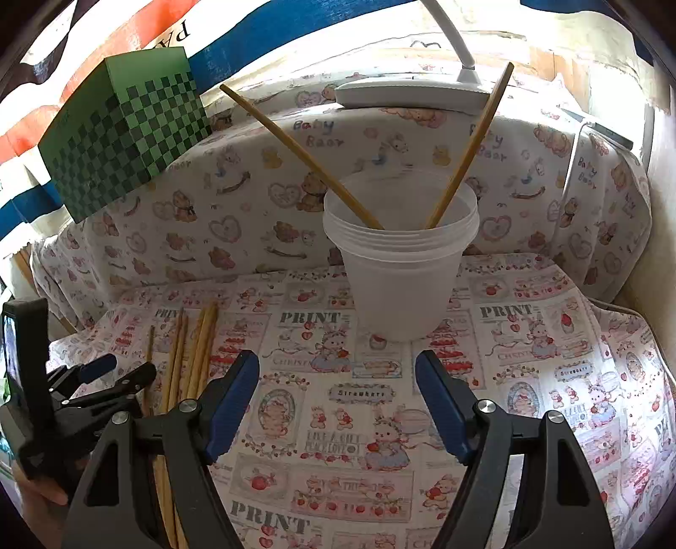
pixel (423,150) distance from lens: 0.172 metres
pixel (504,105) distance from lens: 0.166 metres
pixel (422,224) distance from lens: 0.203 metres
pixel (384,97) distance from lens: 0.159 metres
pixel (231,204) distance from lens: 0.214 metres
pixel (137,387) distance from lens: 0.159 metres
